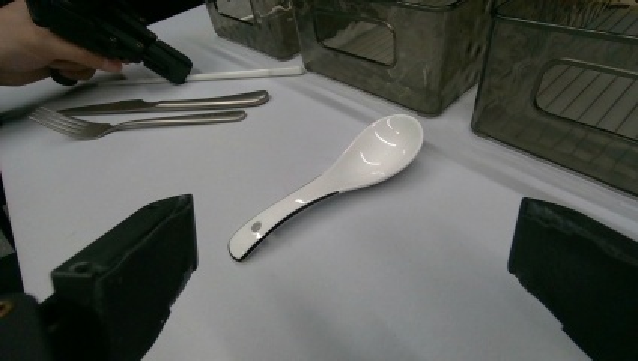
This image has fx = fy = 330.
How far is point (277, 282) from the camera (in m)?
0.166
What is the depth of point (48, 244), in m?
0.212
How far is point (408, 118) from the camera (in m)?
0.202
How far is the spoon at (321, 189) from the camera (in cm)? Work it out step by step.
Real size: about 13.3 cm
Edges: (230, 251), (419, 125)
Apparent size = sqrt((419 - 230)^2 + (251 - 125)^2) = 227 px
Distance = focal length * real size / apparent size = 330 * 13.3 / 227 = 19.3 cm
